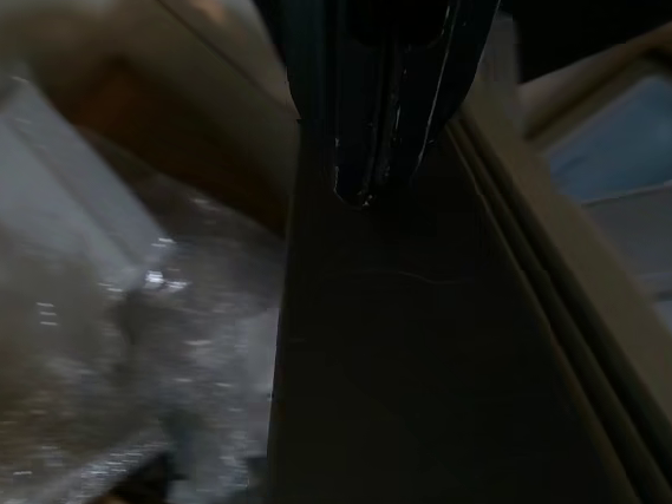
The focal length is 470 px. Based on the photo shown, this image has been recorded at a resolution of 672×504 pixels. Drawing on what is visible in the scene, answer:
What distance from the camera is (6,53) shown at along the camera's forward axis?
0.803m

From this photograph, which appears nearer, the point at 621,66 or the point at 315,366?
the point at 315,366

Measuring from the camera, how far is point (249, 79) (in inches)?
32.43

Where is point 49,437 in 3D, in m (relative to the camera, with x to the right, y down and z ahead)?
(-0.274, 0.177, 0.434)

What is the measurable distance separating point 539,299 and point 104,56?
2.957ft

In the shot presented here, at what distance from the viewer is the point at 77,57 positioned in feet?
2.630

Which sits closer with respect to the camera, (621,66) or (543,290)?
(543,290)

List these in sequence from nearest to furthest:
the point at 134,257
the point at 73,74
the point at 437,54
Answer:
the point at 437,54, the point at 134,257, the point at 73,74

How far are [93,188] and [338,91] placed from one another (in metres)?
0.498

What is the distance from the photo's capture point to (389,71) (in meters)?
0.068

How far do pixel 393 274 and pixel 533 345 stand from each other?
1.14 inches

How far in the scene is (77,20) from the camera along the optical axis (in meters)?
0.783

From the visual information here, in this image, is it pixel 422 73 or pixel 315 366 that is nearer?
pixel 422 73

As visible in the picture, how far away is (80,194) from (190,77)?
0.414 metres

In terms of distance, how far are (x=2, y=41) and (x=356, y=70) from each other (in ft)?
3.249

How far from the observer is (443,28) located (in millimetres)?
64

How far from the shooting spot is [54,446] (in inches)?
17.06

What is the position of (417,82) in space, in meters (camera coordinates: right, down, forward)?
(0.012, -0.025, 0.070)

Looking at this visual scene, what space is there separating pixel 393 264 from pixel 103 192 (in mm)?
480

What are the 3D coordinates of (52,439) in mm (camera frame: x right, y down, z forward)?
(-271, 180, 434)

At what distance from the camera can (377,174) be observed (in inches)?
3.66

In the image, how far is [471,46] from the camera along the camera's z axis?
0.067m

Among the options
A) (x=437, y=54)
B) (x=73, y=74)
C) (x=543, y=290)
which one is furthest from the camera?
(x=73, y=74)
